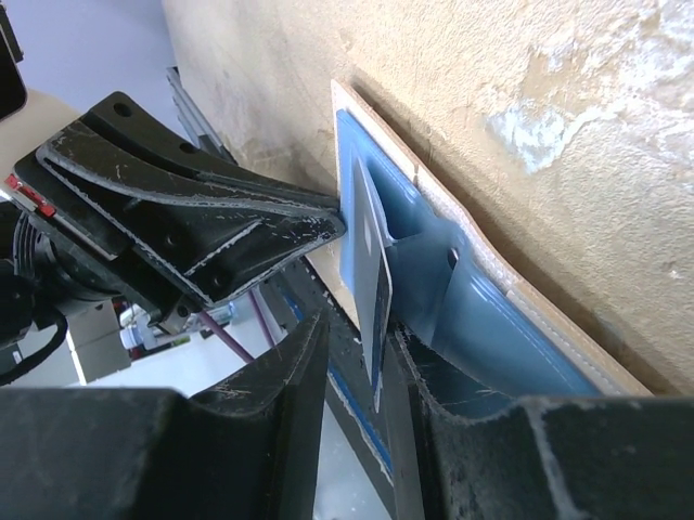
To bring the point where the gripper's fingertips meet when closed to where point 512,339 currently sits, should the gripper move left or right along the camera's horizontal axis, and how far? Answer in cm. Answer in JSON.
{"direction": "right", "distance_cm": 4.0}

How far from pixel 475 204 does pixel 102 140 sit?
0.508 feet

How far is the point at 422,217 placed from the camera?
5.02 inches

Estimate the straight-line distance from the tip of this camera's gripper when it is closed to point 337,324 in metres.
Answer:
0.106

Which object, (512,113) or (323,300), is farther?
(323,300)

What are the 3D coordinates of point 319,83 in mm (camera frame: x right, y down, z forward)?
(-15, -77, 180)

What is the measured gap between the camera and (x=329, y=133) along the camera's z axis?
0.612ft

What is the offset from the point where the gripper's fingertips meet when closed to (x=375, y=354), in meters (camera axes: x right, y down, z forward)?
(0.008, 0.011, -0.008)

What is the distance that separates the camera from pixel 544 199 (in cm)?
9.5

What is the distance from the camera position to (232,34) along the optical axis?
0.271m

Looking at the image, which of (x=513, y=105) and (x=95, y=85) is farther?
(x=95, y=85)

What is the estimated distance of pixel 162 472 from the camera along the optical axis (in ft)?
0.112

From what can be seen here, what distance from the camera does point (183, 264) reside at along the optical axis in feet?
0.643

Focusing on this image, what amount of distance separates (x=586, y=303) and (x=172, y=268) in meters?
0.167

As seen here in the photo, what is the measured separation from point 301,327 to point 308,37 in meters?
0.125

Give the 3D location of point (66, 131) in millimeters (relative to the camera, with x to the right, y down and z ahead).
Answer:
(-115, -54, 168)

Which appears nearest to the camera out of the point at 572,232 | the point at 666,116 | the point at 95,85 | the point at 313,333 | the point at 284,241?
the point at 666,116

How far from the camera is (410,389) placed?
3.12 inches

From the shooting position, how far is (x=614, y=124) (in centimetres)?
7.6

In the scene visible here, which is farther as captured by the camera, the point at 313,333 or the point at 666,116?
the point at 313,333

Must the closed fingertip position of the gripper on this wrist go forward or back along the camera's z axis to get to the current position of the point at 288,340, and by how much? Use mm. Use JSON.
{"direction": "back", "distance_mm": 41}

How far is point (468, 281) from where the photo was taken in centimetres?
11.4

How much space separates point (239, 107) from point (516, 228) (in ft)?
0.883

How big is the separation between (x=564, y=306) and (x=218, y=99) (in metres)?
0.356

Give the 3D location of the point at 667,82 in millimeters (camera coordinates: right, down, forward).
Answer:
(49, -29, 67)

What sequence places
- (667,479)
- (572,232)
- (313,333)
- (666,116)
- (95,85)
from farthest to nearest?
(95,85) → (313,333) → (572,232) → (666,116) → (667,479)
